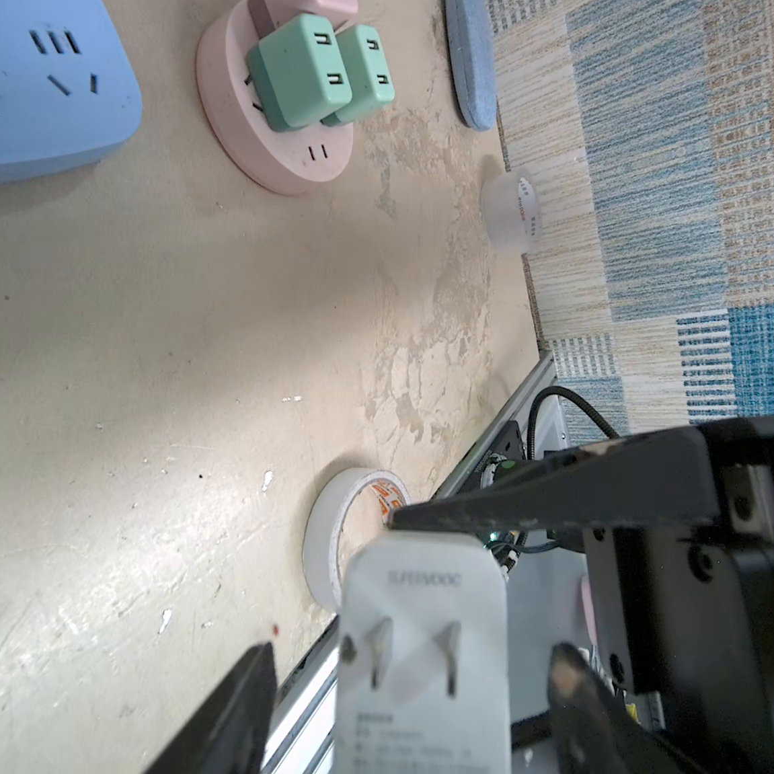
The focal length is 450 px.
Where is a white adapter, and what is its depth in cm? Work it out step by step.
Location: (423, 708)
Edges: (339, 652), (506, 652)
Apparent size = 506 - 339 = 167 px
Actual size: about 3.1 cm
Depth = focal length * actual size / apparent size = 450 * 3.1 / 167 = 8.4 cm
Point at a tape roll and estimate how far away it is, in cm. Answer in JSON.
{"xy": [329, 512], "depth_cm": 29.2}
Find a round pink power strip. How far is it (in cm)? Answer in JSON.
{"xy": [288, 161], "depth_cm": 26.8}
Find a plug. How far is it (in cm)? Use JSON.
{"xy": [275, 5], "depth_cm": 24.2}
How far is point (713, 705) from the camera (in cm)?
11.4
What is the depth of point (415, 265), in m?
0.429
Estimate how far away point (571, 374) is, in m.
0.750
